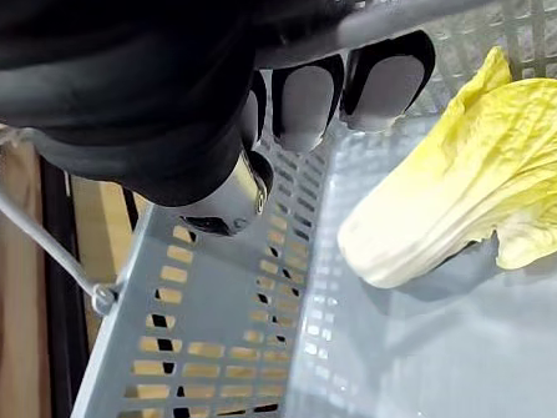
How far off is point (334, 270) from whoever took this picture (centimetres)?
That's 33.6 centimetres.
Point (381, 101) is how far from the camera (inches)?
Looks like 4.1 inches.
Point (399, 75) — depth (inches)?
Approximately 3.8 inches.
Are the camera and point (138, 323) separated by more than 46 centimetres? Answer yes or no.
no
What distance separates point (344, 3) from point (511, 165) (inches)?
Approximately 8.2 inches.
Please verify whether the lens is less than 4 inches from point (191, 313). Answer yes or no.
no
